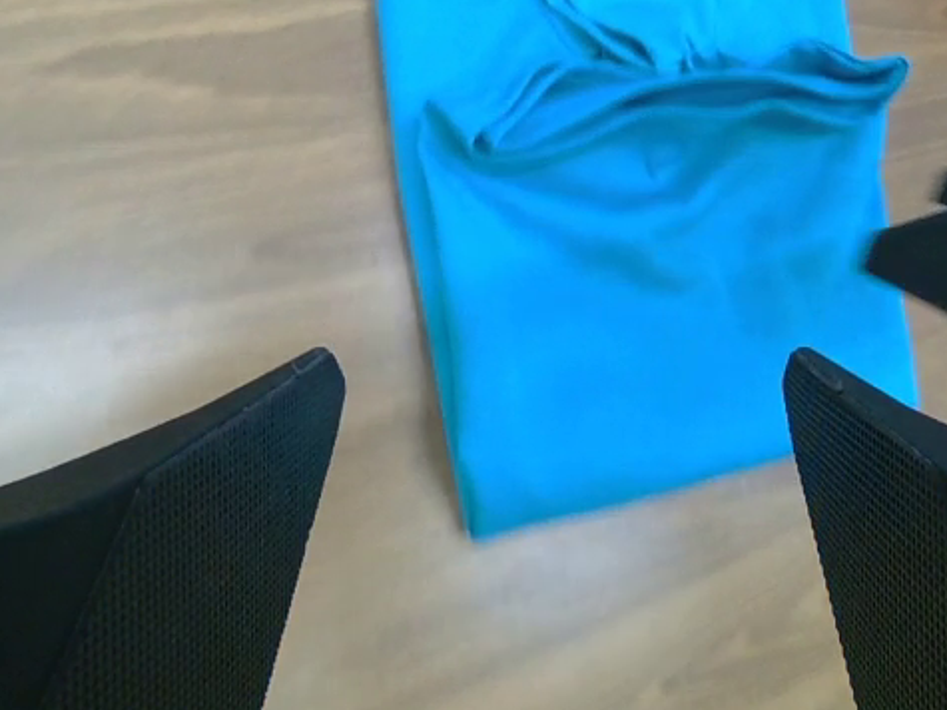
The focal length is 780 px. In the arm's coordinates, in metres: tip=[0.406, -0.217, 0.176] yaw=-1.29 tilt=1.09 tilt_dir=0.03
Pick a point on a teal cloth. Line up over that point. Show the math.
Teal cloth: pixel (636, 114)
Where the gripper would land: (393, 382)
Error right in the image ≈ 0.081 m
Error up in the image ≈ 0.101 m
Image right, in the arm's axes = (cos(yaw), sin(yaw)) = (cos(-1.29), sin(-1.29)) = (0.277, -0.961)
Image up, in the arm's axes = (-sin(yaw), cos(yaw)) = (0.961, 0.277)
Move = error right × image right + error up × image up = 0.081 × (0.277, -0.961) + 0.101 × (0.961, 0.277) = (0.119, -0.050) m
New position = tip + move = (0.406, -0.217) + (0.119, -0.050) = (0.525, -0.267) m
Distance to move = √(0.119² + (-0.050)²) = 0.129 m
Lined up to begin with (within 0.02 m)? 0.129 ≥ 0.02, so no
